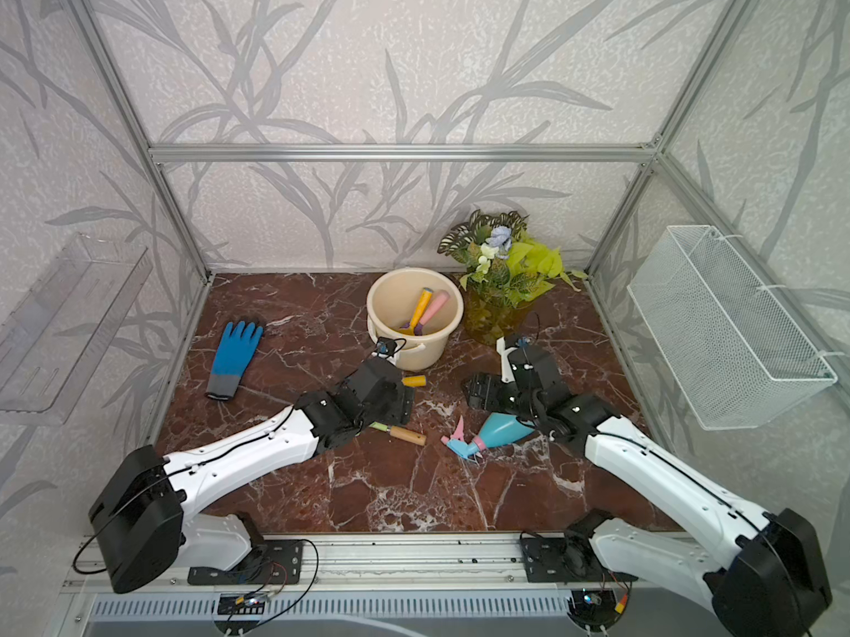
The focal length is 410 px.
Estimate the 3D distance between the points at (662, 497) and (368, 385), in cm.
38.2
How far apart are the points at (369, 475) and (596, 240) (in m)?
0.919
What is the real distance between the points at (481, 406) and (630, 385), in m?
0.509
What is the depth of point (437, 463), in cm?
87.2
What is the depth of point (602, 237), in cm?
117.4
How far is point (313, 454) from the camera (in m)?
0.559
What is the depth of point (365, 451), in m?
0.889
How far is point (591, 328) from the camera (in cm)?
110.3
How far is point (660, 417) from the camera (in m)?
0.983
